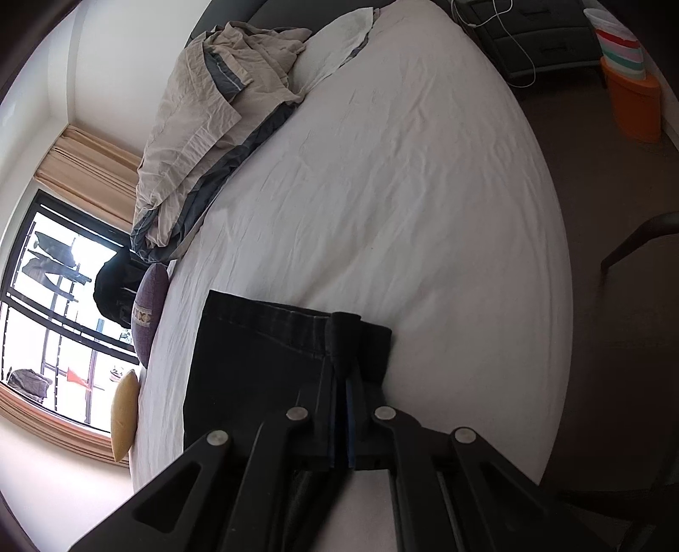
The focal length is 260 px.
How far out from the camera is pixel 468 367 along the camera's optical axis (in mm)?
91

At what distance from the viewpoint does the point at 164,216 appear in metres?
0.749

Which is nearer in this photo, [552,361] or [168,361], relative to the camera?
[552,361]

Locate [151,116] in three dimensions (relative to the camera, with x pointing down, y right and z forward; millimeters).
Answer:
(-1544, -1636, 1409)

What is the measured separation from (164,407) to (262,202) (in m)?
0.398

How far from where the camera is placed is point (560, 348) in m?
0.070

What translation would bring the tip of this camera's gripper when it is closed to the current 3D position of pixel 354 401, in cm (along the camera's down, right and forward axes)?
(0.2, 0.4, -4.1)

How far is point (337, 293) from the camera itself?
0.156 m

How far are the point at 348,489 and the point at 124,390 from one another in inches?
44.55

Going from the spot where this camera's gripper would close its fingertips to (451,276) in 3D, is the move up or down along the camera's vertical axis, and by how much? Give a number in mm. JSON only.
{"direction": "up", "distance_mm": 44}

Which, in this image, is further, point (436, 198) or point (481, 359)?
point (436, 198)

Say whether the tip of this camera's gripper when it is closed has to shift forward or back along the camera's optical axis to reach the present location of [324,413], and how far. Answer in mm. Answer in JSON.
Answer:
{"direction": "back", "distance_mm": 45}

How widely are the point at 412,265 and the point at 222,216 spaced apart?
0.527m

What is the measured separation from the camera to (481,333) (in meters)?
0.093

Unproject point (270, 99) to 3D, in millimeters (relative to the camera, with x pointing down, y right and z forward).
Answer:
(-471, -170, 490)

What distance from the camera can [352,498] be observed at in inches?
3.86

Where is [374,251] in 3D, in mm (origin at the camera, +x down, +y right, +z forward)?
(-25, 20, 148)

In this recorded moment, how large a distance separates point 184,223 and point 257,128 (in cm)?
43.6

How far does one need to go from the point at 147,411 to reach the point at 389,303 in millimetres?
764

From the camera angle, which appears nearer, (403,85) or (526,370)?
(526,370)

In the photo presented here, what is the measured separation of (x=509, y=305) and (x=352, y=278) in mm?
89

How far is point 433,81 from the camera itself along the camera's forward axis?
176 millimetres

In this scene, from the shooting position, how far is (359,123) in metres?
0.229

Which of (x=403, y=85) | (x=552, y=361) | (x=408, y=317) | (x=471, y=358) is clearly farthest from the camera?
(x=403, y=85)

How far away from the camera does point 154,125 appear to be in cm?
53.4

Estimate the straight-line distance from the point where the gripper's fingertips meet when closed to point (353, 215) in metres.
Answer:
0.100

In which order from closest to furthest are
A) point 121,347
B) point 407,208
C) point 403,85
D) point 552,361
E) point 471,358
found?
point 552,361 → point 471,358 → point 407,208 → point 403,85 → point 121,347
